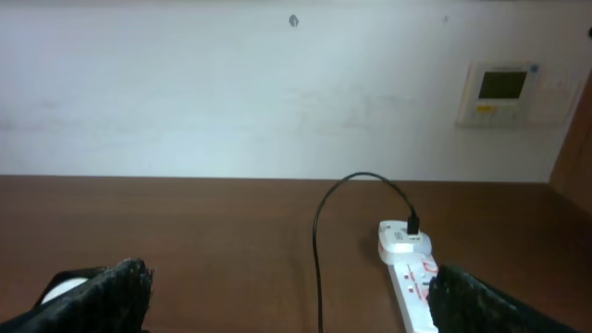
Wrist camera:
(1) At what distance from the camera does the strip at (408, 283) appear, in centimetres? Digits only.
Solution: 39.4
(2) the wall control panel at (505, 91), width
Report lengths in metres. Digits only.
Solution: 0.138
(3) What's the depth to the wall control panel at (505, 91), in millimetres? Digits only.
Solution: 593
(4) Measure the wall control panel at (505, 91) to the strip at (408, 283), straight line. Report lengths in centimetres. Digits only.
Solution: 45.4
